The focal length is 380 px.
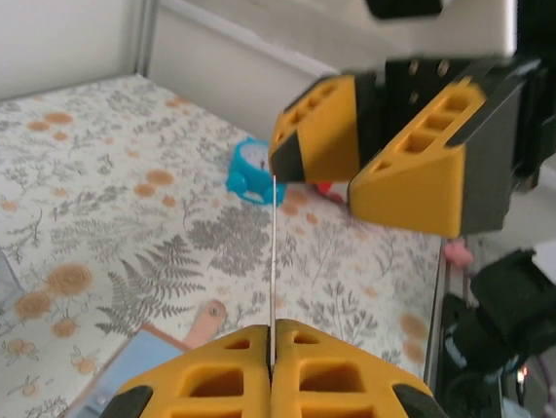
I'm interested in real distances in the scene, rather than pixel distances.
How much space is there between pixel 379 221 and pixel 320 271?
1.271 feet

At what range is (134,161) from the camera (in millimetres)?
572

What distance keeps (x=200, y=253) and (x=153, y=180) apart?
15.1cm

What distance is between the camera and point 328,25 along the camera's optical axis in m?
0.72

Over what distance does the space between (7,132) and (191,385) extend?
60.1cm

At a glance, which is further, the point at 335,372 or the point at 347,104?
the point at 347,104

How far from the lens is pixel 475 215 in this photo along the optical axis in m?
0.14

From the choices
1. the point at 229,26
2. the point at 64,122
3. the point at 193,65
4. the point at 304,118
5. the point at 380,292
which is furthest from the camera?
the point at 193,65

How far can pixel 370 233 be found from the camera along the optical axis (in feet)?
2.07

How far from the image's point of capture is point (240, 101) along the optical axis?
2.824 feet

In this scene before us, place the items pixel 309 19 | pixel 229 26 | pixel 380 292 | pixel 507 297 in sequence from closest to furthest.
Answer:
pixel 507 297 → pixel 380 292 → pixel 309 19 → pixel 229 26

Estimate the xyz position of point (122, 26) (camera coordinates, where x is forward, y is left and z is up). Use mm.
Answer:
(797, 335, 392)

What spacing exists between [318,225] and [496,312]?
0.27m

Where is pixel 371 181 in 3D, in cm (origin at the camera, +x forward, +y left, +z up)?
(13.4, -3.2, 1.0)

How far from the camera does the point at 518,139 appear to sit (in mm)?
157

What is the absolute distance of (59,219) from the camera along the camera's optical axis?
43.6cm

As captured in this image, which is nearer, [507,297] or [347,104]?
[347,104]

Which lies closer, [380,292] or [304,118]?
[304,118]

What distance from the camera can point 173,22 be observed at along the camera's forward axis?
0.84 meters

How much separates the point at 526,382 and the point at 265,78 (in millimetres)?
682

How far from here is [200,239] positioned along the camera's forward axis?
0.49 meters

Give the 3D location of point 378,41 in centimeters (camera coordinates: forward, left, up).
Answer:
(69.9, -18.4, 30.7)

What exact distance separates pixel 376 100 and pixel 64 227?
38.1cm
